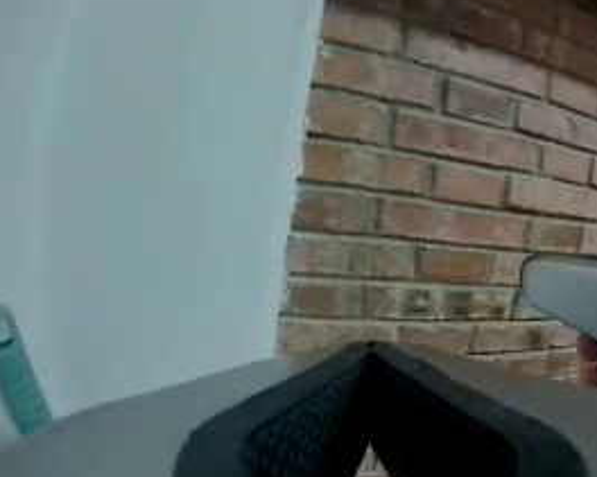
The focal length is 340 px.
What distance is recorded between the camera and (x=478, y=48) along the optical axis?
369 millimetres

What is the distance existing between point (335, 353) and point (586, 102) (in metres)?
0.575

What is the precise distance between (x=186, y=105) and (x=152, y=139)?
31 millimetres

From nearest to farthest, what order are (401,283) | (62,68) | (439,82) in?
(62,68), (439,82), (401,283)

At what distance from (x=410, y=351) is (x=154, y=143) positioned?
0.192 meters

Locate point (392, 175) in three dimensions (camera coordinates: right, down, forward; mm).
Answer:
(117, -79, 411)

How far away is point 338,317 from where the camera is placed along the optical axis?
45.8cm

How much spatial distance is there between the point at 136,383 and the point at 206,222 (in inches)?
5.53

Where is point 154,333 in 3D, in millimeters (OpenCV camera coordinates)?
(-103, 69, 244)

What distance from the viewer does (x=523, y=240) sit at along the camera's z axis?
44.1 centimetres

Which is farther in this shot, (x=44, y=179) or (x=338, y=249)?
(x=338, y=249)

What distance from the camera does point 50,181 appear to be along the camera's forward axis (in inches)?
8.35

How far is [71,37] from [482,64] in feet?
1.495

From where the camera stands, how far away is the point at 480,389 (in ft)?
0.247

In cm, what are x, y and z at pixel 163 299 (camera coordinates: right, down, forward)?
(-9.3, 4.3, 23.8)

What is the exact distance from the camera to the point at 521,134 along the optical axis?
40.1 centimetres

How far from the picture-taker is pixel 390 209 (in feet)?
1.383

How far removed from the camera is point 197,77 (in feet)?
0.659

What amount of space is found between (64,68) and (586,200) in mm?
668

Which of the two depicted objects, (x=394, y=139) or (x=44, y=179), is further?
(x=394, y=139)

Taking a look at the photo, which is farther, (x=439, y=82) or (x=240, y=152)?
(x=439, y=82)

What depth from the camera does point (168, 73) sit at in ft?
0.653

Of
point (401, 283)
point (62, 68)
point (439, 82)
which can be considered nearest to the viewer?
point (62, 68)
